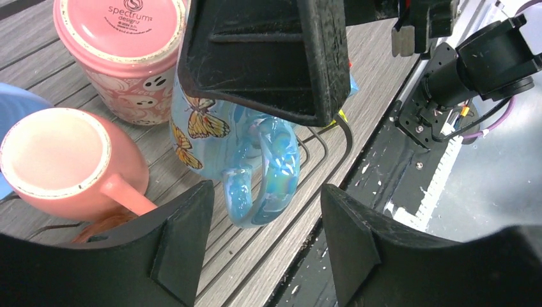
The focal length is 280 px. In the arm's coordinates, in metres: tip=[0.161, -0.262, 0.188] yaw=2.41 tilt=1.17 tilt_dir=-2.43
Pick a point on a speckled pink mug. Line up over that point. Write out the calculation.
Speckled pink mug: at (121, 34)
Where the gripper would land: (265, 188)
Offset right in the picture: about -0.091 m
Offset up in the picture: about 0.103 m
Picture right, in the arm's axes = (cos(yaw), sin(yaw)) = (cos(2.41), sin(2.41)) = (-0.744, 0.668)
Picture up, in the arm's axes = (-sin(yaw), cos(yaw)) = (-0.668, -0.744)
Move = offset right * picture right + offset up * picture up = -0.091 * (-0.744, 0.668) + 0.103 * (-0.668, -0.744) = (-0.001, -0.137) m
New position = tip + move = (0.161, -0.262) + (-0.001, -0.137) = (0.160, -0.399) m
Length of the move = sqrt((-0.001)^2 + (-0.137)^2) = 0.137 m
Lined up already (within 0.02 m)? 0.137 >= 0.02, so no
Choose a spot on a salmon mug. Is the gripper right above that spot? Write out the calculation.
Salmon mug: at (74, 167)
Where the gripper would land: (265, 188)
Offset right in the picture: about -0.108 m
Offset up in the picture: about 0.015 m
Picture right, in the arm's axes = (cos(yaw), sin(yaw)) = (cos(2.41), sin(2.41)) = (-0.744, 0.668)
Picture up, in the arm's axes = (-sin(yaw), cos(yaw)) = (-0.668, -0.744)
Move = offset right * picture right + offset up * picture up = -0.108 * (-0.744, 0.668) + 0.015 * (-0.668, -0.744) = (0.070, -0.083) m
New position = tip + move = (0.161, -0.262) + (0.070, -0.083) = (0.231, -0.345) m
Length of the move = sqrt(0.070^2 + (-0.083)^2) = 0.109 m
Lined up (within 0.02 m)? 0.109 >= 0.02, so no
